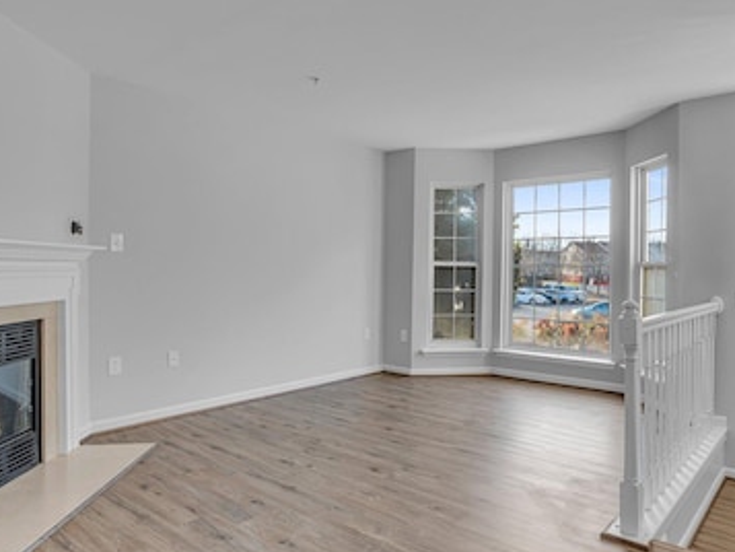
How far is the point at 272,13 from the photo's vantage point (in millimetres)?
2898

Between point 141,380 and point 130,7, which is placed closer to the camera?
point 130,7

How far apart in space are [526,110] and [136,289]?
11.1ft

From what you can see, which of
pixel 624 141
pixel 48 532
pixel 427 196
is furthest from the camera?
pixel 427 196

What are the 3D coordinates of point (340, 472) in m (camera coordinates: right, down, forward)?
(-0.13, 1.16, 3.23)

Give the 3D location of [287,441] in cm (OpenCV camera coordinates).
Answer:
(-52, 114, 383)

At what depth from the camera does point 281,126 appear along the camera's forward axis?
5.18m

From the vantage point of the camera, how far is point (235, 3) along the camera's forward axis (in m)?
2.82

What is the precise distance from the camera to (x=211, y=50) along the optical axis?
3475 millimetres

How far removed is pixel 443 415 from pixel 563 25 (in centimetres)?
302

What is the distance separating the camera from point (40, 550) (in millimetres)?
2512

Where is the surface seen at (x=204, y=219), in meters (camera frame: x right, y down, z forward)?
(-1.29, -0.47, 4.68)

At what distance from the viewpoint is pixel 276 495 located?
2961 millimetres

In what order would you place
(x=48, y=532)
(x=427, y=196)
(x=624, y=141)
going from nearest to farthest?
(x=48, y=532), (x=624, y=141), (x=427, y=196)

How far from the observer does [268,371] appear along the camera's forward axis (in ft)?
17.0

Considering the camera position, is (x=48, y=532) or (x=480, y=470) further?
(x=480, y=470)

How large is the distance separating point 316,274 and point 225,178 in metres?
1.31

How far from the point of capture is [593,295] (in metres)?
5.25

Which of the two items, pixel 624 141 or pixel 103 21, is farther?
pixel 624 141

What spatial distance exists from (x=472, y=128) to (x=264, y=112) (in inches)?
74.6

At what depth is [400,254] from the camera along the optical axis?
6132 millimetres

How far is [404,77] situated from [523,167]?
2464 millimetres

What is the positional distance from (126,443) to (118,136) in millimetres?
2154
